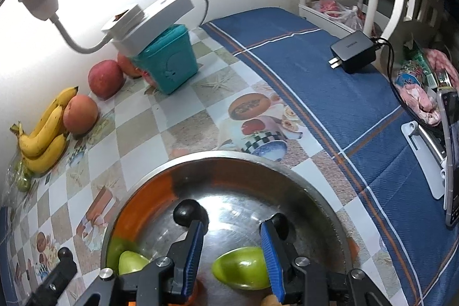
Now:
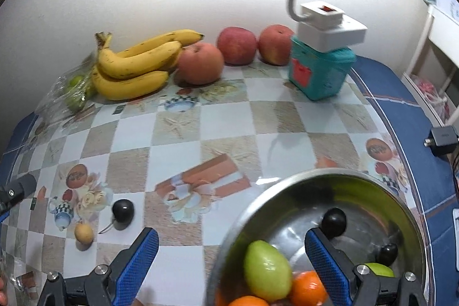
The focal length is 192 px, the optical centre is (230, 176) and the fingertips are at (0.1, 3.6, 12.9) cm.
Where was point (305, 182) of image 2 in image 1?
[142, 190]
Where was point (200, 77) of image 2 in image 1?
[81, 127]
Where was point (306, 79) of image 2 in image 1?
[152, 79]
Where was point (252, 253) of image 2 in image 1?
[120, 263]
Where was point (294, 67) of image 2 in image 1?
[142, 74]
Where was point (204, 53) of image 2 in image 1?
[72, 108]
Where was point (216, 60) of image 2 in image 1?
[85, 107]
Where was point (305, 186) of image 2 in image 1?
[151, 190]
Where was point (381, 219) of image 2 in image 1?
[258, 189]
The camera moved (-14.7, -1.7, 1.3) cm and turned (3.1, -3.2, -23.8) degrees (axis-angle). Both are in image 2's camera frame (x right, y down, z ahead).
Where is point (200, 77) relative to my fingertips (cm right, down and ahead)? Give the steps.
Same point in image 1: (81, 127)
Lens distortion: too large to triangulate
Depth by eye ≈ 25.9 cm
Right of the camera ≈ -4.5 cm
Down from the camera ≈ -15.0 cm
From the fingertips = (right, down, depth) − fingertips = (-4.5, -15.0, 25.9) − (0.1, 3.6, 12.9) = (-4.6, -18.6, 13.0) cm
Between the fingers? no
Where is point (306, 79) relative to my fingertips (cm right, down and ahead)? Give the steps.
Same point in image 1: (152, 79)
Lens distortion: too large to triangulate
Depth by eye ≈ 23.6 cm
Right of the camera ≈ 11.0 cm
Down from the camera ≈ -14.2 cm
From the fingertips = (right, down, depth) − fingertips = (11.0, -14.2, 23.6) − (0.1, 3.6, 12.9) = (10.9, -17.8, 10.7) cm
Between the fingers? no
